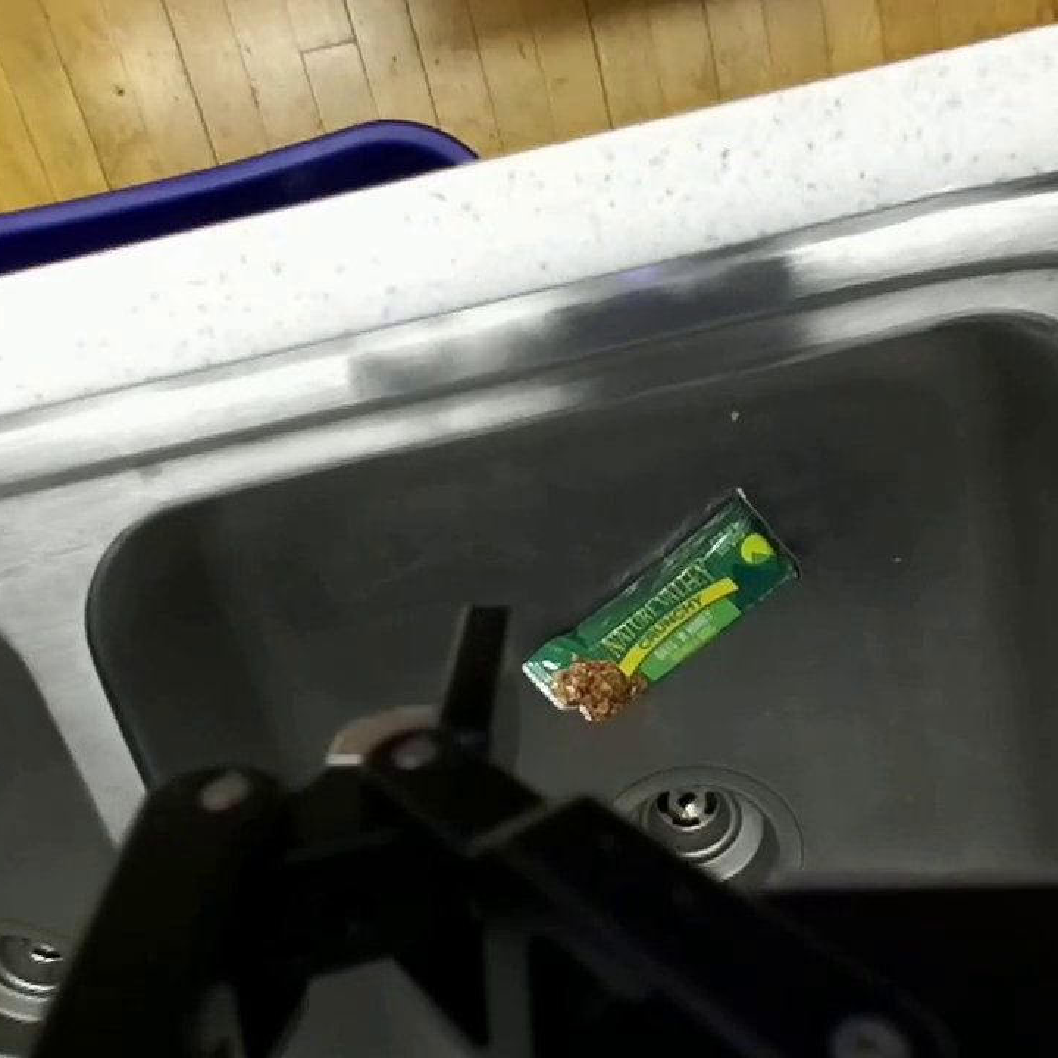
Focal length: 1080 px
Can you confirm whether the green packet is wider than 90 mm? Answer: no
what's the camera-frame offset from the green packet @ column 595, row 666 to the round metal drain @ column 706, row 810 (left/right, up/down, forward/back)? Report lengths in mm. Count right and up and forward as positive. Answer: [55, -79, 50]
